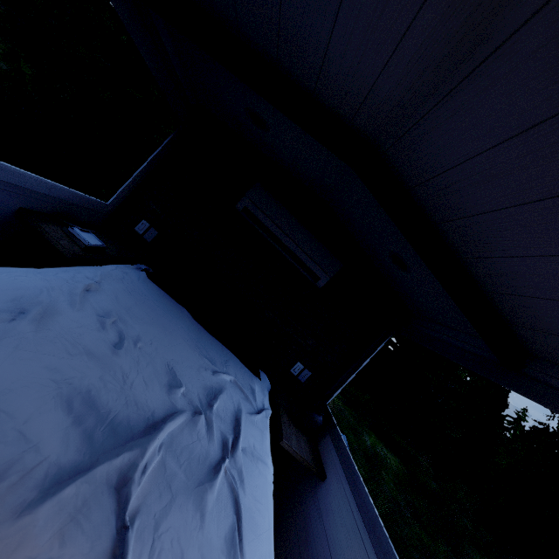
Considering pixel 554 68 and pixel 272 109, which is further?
pixel 272 109

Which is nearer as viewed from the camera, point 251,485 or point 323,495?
point 251,485

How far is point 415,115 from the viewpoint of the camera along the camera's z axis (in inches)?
41.8

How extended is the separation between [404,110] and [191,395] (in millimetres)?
1623

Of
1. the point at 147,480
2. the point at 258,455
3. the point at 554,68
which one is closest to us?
the point at 554,68

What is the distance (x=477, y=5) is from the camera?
26.4 inches

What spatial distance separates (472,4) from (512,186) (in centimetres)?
53

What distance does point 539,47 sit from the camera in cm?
64

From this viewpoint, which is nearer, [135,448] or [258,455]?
[135,448]

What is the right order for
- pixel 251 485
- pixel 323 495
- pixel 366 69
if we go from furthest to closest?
pixel 323 495 > pixel 251 485 > pixel 366 69

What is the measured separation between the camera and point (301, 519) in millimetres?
1928

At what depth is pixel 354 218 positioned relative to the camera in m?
2.26

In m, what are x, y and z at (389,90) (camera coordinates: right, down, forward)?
(0.41, -0.71, 1.04)

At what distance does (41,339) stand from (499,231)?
5.86 ft

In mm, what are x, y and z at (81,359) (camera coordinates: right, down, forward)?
(-770, 311, 1088)

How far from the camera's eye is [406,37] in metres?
0.84

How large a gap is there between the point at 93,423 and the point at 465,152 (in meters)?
1.56

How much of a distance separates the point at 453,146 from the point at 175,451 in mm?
1545

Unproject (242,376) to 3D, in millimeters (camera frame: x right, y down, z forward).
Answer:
(-292, 759, 2199)

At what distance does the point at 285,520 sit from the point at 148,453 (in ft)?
5.47

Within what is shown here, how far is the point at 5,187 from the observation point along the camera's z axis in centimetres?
163

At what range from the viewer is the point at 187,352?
1827 mm

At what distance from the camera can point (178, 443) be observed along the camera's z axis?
3.70 feet
